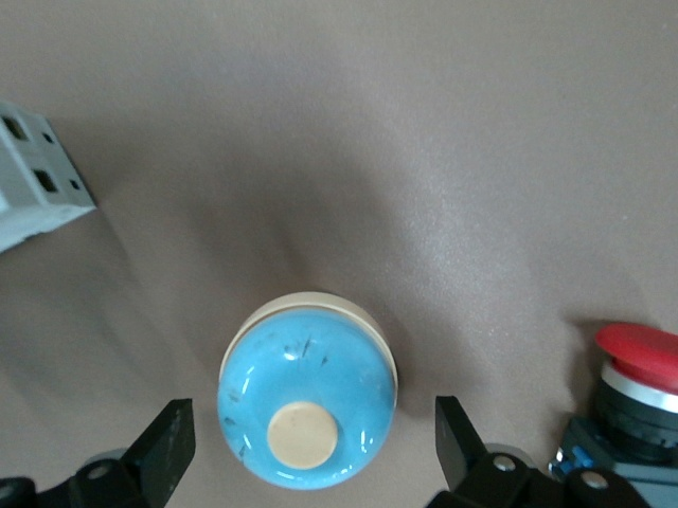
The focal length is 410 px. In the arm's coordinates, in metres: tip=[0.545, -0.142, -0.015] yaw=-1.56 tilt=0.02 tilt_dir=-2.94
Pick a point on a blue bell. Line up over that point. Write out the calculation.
Blue bell: at (307, 389)
Where the gripper would land: (314, 404)
Error right in the picture: about 0.001 m
Error up in the picture: about 0.028 m
Picture right, in the arm's axes = (cos(yaw), sin(yaw)) = (cos(-1.56), sin(-1.56)) = (0.011, -1.000)
Picture up, in the arm's axes = (-sin(yaw), cos(yaw)) = (1.000, 0.011)
Move = error right * picture right + error up * picture up = 0.001 * (0.011, -1.000) + 0.028 * (1.000, 0.011) = (0.028, -0.001) m
Goal = tip + move = (0.545, -0.142) + (0.028, -0.001) = (0.573, -0.143) m
Length of the move = sqrt(0.028^2 + (-0.001)^2) = 0.028 m
Already lined up (within 0.02 m)? 0.028 >= 0.02, so no
